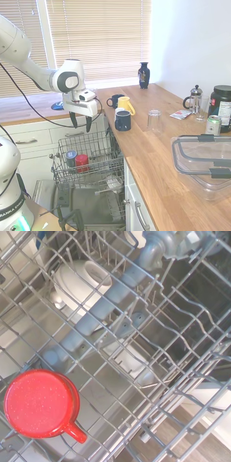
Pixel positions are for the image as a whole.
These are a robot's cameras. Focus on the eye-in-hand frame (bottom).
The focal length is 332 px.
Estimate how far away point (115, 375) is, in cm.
82.0
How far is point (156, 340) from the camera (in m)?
0.870
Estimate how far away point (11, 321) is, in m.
0.830
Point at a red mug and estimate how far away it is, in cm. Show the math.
Location: (42, 404)
Opposite edges: (43, 438), (50, 371)
Apparent span = sqrt((50 - 43)^2 + (438 - 371)^2) = 67 px
True span: about 7.5 cm
Depth = focal length * true span / apparent span = 332 * 7.5 / 67 = 37.2 cm
